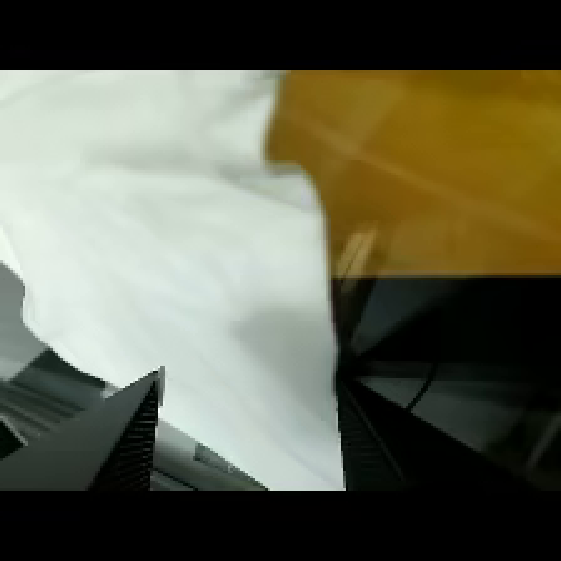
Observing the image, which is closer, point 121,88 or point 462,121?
point 462,121

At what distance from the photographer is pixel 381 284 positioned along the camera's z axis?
0.16m

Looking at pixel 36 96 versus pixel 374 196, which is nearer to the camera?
pixel 374 196

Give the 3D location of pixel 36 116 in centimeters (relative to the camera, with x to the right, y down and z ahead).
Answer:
(-8.0, -7.5, 22.2)

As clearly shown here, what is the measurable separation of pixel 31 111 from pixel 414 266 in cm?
16.1

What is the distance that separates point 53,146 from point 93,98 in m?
0.04

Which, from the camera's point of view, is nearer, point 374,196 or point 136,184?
point 374,196

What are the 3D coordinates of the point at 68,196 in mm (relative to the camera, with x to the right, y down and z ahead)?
(-71, -47, 233)

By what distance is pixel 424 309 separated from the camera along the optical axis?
156 mm

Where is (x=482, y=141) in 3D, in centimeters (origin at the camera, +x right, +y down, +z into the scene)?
(5.1, -3.6, 12.2)

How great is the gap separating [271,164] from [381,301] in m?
0.05

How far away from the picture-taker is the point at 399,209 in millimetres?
139

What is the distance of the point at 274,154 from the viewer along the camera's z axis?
16.0 cm

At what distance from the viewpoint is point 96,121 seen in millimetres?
201

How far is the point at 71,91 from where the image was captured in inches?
7.83

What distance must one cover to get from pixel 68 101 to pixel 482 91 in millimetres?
144

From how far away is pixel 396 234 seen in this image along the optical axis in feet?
0.47

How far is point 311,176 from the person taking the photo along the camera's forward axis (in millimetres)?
149

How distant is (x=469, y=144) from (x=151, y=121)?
0.10 meters

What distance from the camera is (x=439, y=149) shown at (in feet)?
0.42
